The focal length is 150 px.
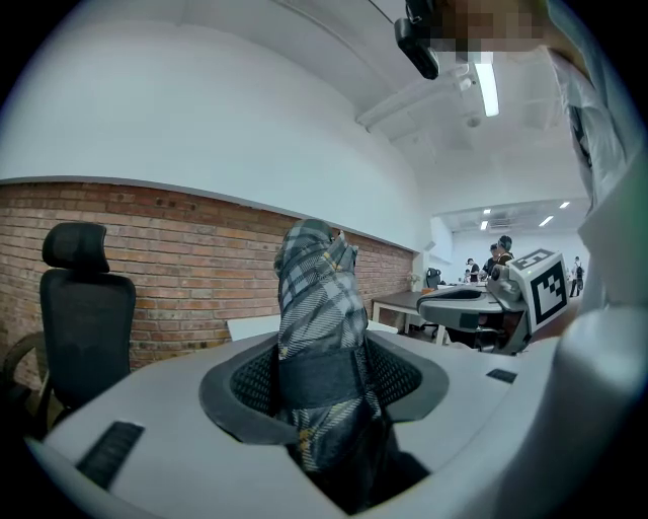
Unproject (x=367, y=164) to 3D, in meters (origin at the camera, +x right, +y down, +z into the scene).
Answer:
(0.471, -1.072, 1.545)

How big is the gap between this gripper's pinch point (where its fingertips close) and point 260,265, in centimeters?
97.7

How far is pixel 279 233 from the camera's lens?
107.3 cm

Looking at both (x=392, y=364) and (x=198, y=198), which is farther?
(x=198, y=198)

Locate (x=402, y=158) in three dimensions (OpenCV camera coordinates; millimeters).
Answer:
(1373, -1793, 2275)

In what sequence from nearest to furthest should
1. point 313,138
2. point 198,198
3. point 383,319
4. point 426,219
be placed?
point 198,198 → point 313,138 → point 383,319 → point 426,219

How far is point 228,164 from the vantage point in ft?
2.350

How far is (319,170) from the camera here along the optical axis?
112.3 centimetres

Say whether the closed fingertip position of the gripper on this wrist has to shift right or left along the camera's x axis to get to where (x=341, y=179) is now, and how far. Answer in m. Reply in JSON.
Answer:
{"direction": "right", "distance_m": 0.137}

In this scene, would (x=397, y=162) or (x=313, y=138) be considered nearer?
(x=313, y=138)

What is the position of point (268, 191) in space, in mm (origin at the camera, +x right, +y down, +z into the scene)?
(-355, -426, 880)

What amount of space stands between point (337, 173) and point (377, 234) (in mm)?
755

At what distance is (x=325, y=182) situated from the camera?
116.0 cm

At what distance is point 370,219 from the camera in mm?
1525

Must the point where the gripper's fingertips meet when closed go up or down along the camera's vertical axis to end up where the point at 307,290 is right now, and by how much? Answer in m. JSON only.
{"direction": "up", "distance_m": 0.035}

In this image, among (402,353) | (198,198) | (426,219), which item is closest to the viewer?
(402,353)

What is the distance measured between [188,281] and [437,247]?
4598 mm

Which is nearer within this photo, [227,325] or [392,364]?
[392,364]

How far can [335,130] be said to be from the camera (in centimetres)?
125.6

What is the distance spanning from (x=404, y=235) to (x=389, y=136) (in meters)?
1.661

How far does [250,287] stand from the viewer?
933 mm

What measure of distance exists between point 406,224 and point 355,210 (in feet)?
3.908

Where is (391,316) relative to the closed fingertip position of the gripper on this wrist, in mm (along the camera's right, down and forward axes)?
(976, 813, 1993)

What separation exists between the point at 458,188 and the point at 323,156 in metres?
2.664

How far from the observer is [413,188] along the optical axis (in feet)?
8.050

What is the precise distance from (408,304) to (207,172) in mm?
2007

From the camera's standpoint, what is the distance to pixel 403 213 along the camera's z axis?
206.3 centimetres
